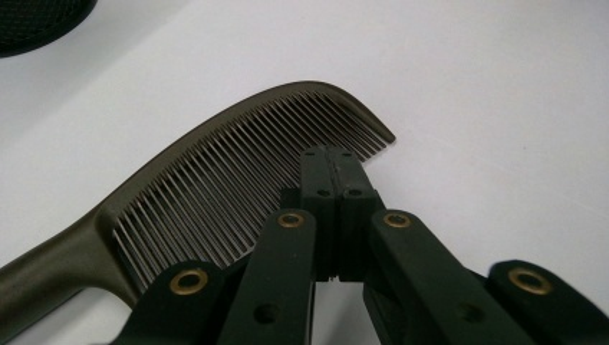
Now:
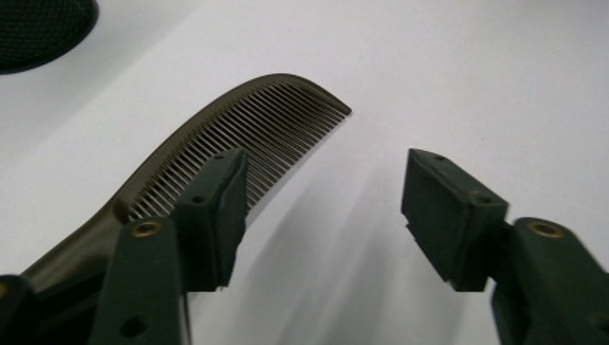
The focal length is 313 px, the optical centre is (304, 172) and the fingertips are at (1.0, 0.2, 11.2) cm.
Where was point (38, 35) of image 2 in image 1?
[28, 16]
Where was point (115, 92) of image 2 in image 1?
[109, 81]
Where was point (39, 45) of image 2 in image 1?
[30, 27]
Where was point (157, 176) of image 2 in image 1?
[154, 185]
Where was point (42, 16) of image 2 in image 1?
out of view
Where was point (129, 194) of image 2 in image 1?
[119, 204]
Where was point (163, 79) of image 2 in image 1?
[161, 68]
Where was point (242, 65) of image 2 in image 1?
[249, 54]
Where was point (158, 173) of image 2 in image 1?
[156, 182]
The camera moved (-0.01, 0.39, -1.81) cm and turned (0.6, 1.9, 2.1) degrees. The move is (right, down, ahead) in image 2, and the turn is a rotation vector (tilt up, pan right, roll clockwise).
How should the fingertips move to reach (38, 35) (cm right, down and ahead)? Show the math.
Match in image 1: (28, 16)
Lens distortion: small
Corrected for the turn = (28, 16) rotated by (-0.6, -1.9, -2.1) degrees = (5, 26)
Parallax in x = 5 − 38 = -33 px
Pixels from centre = 5 − 304 = -299 px
Depth = (focal length × move right − pixels from centre × move ahead) / parallax = (313 × (-0.01) − (-299) × (-1.81)) / (-33) = (-3.13 − 541.19) / (-33) = -544.32 / (-33) = 16.5 cm
Right of the camera ≈ -14.2 cm
Down from the camera ≈ -7.3 cm
From the fingertips = (right, down, depth) − fingertips = (-14.2, -7.3, 16.5) − (1.0, 0.2, 11.2) = (-15.2, -7.5, 5.3) cm
Between the fingers? no
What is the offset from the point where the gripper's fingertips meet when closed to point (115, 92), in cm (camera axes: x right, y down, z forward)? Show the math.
Match in image 1: (109, 81)
Lens distortion: small
Corrected for the turn = (109, 81) rotated by (-0.6, -1.9, -2.1) degrees = (92, 90)
Parallax in x = 92 − 115 = -23 px
Pixels from centre = 92 − 304 = -212 px
Depth = (focal length × move right − pixels from centre × move ahead) / parallax = (313 × (-0.01) − (-212) × (-1.81)) / (-23) = (-3.13 − 383.72) / (-23) = -386.85 / (-23) = 16.8 cm
Right of the camera ≈ -10.3 cm
Down from the camera ≈ -4.3 cm
From the fingertips = (right, down, depth) − fingertips = (-10.3, -4.3, 16.8) − (1.0, 0.2, 11.2) = (-11.3, -4.5, 5.6) cm
Between the fingers? no
